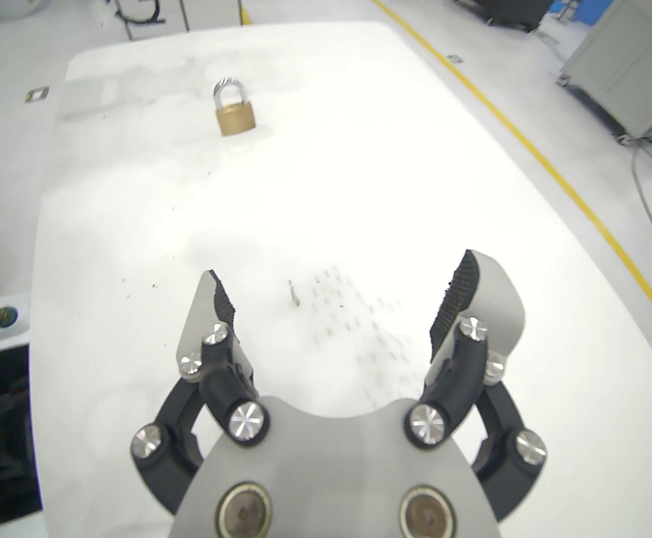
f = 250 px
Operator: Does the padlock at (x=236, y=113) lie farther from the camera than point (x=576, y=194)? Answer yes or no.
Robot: no
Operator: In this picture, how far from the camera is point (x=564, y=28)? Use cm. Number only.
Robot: 303.9
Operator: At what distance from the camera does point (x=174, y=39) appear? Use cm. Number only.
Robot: 40.9
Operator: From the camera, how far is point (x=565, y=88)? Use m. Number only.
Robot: 2.064
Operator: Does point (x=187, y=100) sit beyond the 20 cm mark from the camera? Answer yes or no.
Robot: yes
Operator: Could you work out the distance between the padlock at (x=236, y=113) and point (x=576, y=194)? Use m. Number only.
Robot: 2.004
